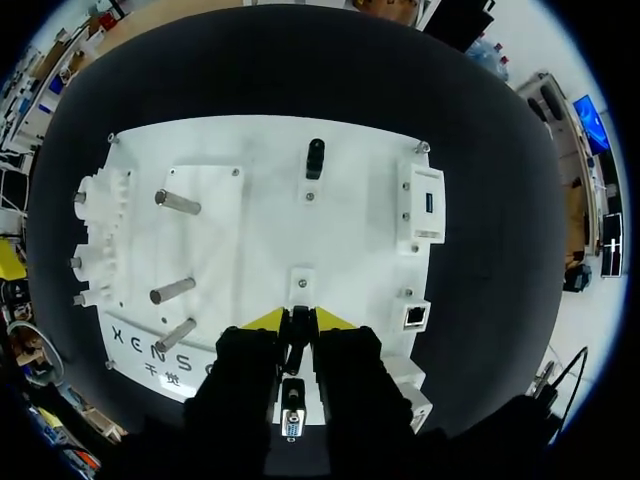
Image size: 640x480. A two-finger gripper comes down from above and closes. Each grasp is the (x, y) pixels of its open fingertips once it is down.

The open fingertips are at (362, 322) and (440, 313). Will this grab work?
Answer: Yes

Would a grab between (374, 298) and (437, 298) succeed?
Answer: Yes

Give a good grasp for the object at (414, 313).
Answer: [[366, 318], [439, 307]]

